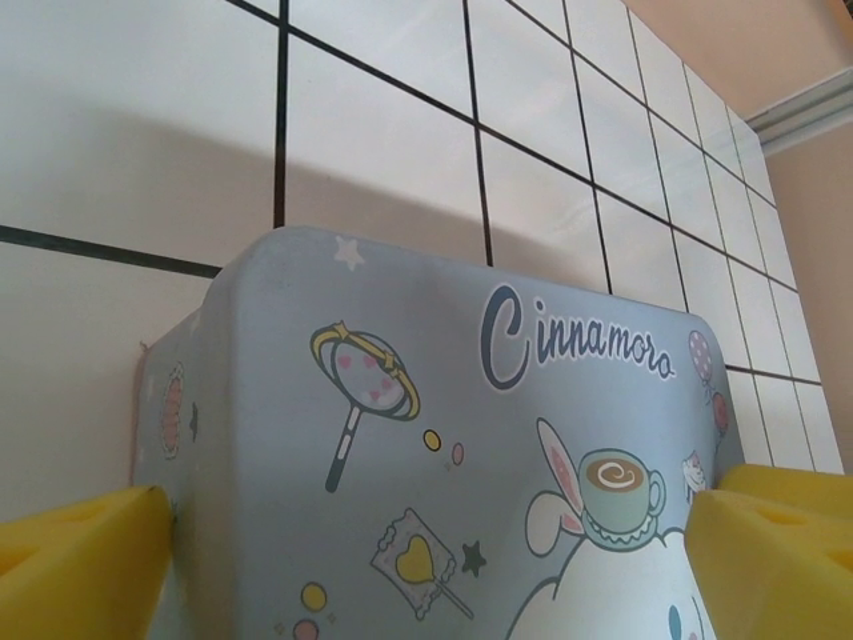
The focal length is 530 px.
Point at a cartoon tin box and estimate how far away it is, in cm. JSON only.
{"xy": [401, 443], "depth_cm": 8.6}
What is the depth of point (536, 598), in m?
0.097
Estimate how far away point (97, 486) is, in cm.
12.1
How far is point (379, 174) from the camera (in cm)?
20.4
